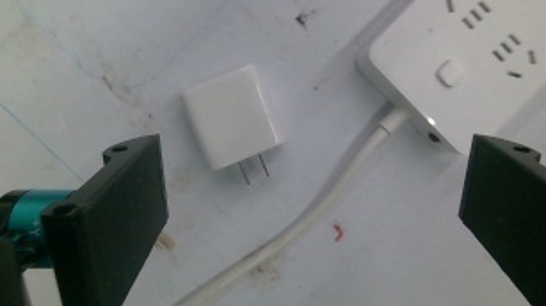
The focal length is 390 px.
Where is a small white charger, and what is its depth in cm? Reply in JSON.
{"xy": [232, 116], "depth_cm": 21.9}
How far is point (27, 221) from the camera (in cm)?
7.6
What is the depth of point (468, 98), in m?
0.22
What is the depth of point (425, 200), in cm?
25.1
